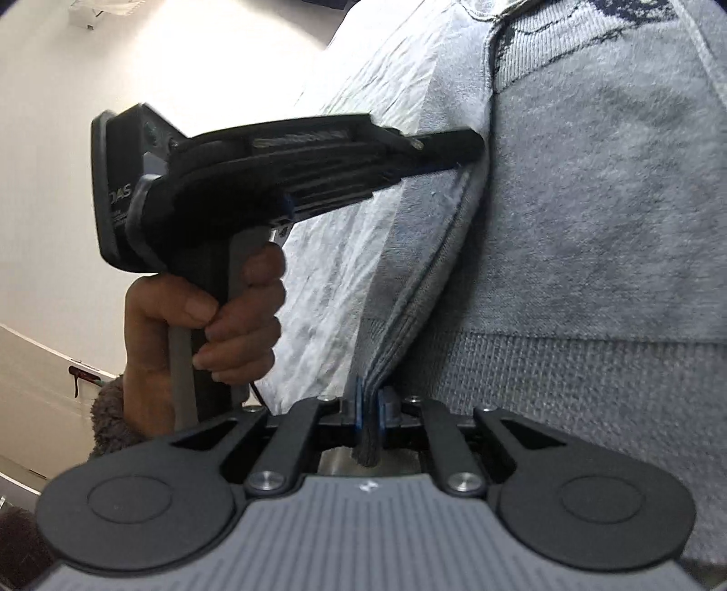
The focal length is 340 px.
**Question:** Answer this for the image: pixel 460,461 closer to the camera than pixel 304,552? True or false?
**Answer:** False.

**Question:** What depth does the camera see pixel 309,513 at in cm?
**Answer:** 5.3

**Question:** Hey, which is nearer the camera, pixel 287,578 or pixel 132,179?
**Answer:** pixel 287,578

